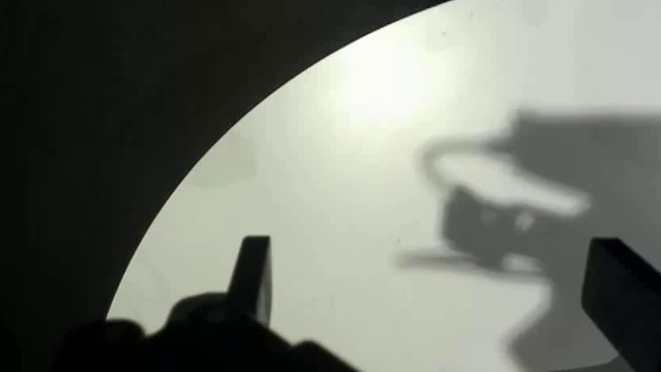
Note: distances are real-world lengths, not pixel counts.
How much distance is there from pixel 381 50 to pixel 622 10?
0.184 meters

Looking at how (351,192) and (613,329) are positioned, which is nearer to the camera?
(613,329)

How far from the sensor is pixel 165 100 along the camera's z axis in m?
1.414

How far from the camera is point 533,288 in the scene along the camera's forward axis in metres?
0.486

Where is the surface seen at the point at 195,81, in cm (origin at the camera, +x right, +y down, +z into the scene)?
(-32.2, -24.9, 138.9)

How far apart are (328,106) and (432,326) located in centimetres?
20.9

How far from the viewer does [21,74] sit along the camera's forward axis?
1.493m

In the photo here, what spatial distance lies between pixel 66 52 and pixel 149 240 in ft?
3.575

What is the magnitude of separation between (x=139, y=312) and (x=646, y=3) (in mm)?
513

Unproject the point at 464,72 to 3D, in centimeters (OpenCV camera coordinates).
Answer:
(10.8, -9.2, 47.5)

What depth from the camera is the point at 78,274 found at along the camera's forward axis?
154.0cm

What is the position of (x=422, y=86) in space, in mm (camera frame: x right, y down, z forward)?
(76, -82, 484)

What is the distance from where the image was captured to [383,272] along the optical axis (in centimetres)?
51.2

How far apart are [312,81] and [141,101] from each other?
40.74 inches

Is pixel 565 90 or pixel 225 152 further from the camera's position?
pixel 225 152

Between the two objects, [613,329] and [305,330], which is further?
[305,330]

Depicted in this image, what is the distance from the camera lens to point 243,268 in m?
0.135

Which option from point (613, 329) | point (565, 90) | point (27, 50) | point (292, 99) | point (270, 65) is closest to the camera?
point (613, 329)

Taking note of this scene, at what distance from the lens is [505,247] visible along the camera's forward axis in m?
0.486

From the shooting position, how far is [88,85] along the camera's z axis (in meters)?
1.454

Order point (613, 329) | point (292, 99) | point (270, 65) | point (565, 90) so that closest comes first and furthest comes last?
point (613, 329) → point (565, 90) → point (292, 99) → point (270, 65)

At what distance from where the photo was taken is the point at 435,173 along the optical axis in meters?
0.491

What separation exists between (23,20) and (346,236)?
132.1 cm
